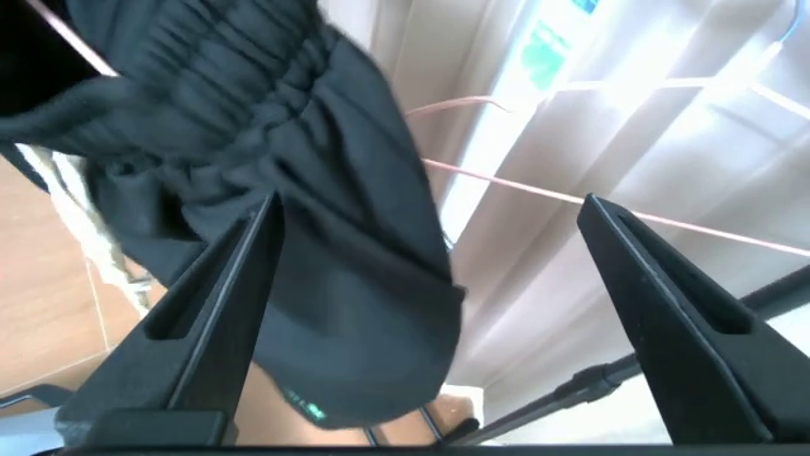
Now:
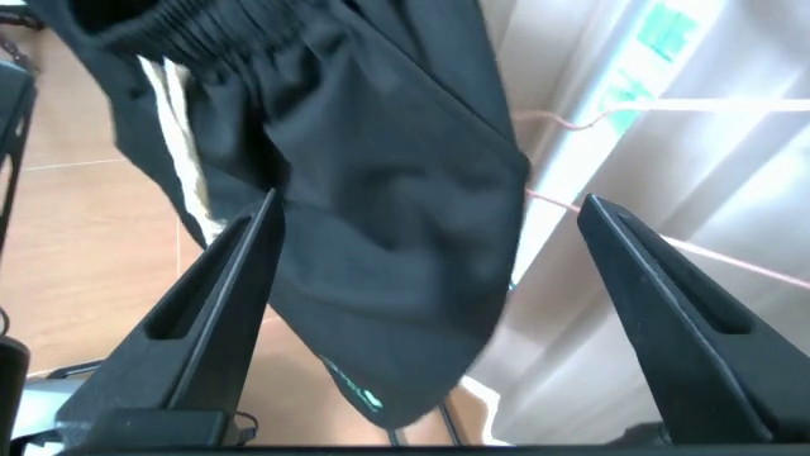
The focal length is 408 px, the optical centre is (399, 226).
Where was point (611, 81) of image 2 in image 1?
[530, 39]
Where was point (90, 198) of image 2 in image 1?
out of view
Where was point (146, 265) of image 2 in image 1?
[47, 275]
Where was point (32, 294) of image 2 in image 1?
out of view
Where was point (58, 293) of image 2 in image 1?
out of view
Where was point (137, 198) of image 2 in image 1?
[18, 199]
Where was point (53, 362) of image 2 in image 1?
out of view
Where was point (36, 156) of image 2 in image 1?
out of view
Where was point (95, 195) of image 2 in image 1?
out of view
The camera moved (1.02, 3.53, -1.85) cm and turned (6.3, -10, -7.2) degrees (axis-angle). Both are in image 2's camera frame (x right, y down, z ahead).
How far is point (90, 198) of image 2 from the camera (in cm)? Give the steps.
In image 1: out of view, so can't triangulate
Estimated depth ≈ 140.4 cm
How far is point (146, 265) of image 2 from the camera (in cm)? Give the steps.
In image 1: (47, 275)
Lens distortion: small
Without the rotation = (47, 275) rotated by (-6.3, 10, 7.2) degrees = (147, 277)
Disparity in y = 277 - 265 = 12 px
Pixels from centre = 277 - 226 = 51 px
Depth = (focal length × move down - pixels from centre × move ahead) / disparity = (408 × 3.53 - 51 × (-1.85)) / 12 = (1440.24 - (-94.35)) / 12 = 1534.59 / 12 = 127.9 cm
